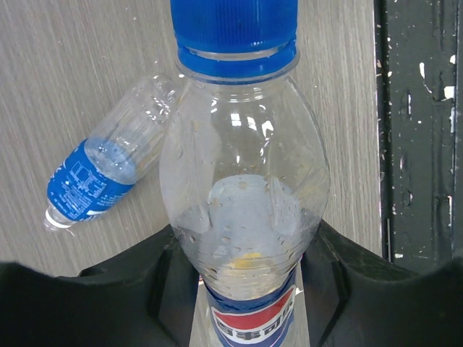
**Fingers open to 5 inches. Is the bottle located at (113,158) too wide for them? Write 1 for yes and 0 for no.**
0

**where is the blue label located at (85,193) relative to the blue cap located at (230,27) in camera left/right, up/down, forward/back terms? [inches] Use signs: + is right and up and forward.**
[-6.3, -2.0, 9.2]

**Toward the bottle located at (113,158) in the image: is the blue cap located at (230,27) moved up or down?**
down

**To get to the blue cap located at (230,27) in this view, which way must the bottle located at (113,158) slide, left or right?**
right

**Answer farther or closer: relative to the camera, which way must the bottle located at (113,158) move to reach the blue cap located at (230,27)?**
closer

